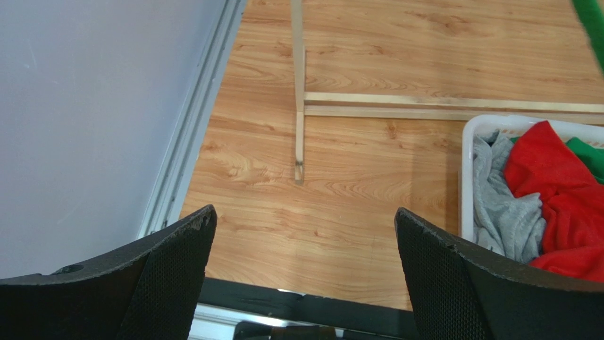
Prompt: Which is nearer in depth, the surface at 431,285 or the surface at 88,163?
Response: surface at 431,285

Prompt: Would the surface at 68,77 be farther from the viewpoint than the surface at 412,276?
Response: yes

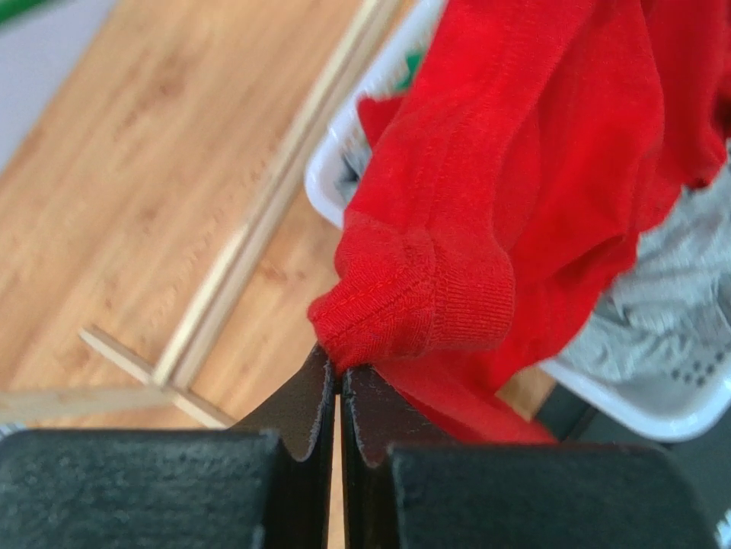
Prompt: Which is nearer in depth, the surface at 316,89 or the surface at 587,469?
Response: surface at 587,469

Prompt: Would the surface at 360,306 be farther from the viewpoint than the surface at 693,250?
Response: no

